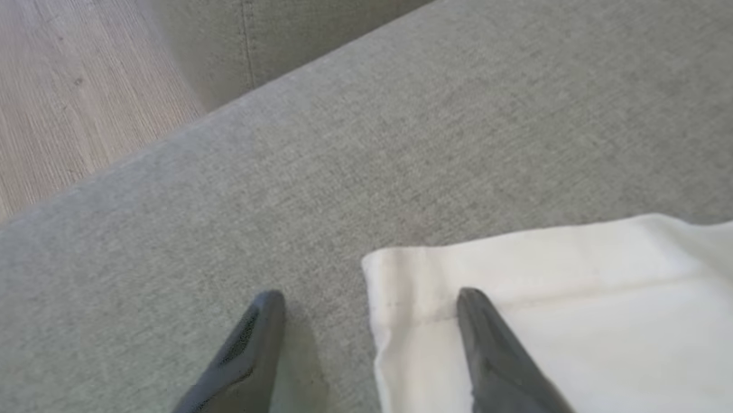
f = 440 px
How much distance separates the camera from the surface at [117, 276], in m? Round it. 0.12 m or so.
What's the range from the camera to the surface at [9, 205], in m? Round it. It's about 0.51 m away.
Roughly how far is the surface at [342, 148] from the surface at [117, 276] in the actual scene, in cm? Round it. Best guess: 7 cm.
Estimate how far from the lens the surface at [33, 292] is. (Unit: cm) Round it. Roughly 12 cm from the viewpoint.
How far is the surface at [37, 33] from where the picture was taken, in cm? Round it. That's 60 cm.
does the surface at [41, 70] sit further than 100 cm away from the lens No
